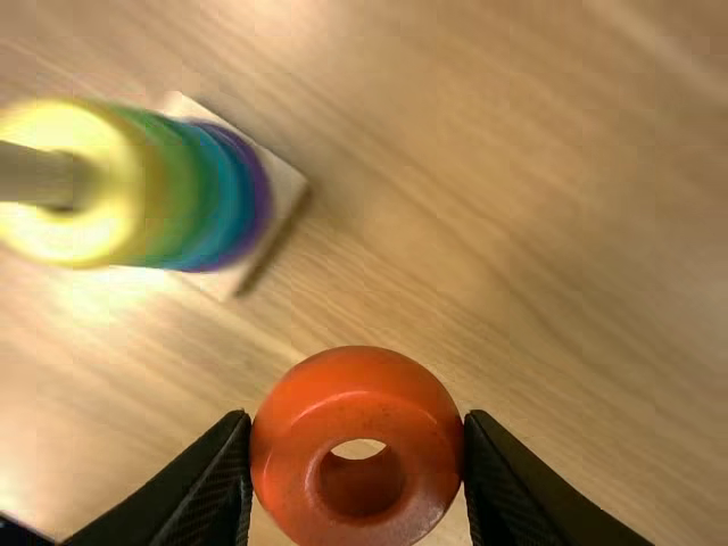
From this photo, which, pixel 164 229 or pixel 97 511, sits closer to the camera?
pixel 164 229

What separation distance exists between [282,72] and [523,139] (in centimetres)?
14.6

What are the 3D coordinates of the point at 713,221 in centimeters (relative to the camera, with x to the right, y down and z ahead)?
(22.1, -3.3, 27.1)

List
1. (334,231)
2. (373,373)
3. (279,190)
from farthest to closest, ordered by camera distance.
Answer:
(334,231) > (279,190) > (373,373)

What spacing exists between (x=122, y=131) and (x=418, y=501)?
0.12m

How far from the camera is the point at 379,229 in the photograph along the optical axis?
264mm

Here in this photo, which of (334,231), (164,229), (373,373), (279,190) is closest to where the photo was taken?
(373,373)

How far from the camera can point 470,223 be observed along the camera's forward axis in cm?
26.5

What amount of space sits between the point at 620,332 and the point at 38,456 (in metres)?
0.37

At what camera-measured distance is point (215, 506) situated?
0.235ft

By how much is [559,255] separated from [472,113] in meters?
0.10

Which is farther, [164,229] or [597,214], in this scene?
[597,214]

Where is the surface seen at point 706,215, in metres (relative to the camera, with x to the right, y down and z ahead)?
(0.217, -0.037, 0.270)

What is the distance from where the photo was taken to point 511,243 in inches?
10.54

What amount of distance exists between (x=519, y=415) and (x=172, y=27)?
0.31m

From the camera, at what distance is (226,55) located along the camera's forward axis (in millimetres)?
249

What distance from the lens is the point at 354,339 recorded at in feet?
0.89

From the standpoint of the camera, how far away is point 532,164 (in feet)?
0.86

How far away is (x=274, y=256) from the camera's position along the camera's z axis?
26.4 centimetres

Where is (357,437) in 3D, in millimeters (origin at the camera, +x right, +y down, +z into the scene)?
(0, 32, 86)

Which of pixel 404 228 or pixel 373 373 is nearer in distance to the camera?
pixel 373 373

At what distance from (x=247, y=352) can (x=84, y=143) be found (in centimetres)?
17.3

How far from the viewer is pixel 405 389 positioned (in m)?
0.09
